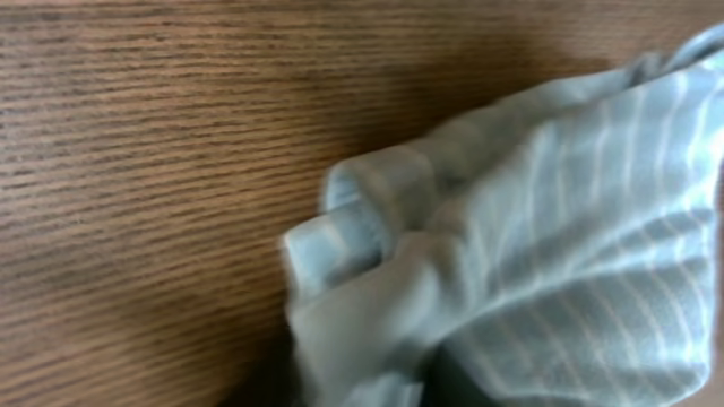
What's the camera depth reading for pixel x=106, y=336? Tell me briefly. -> Estimated at 7.9 cm.
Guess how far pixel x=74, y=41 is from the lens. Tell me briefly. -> It's roughly 6.7 cm from the lens.
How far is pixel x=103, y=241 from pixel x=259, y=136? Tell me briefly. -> The distance is about 3.9 cm.
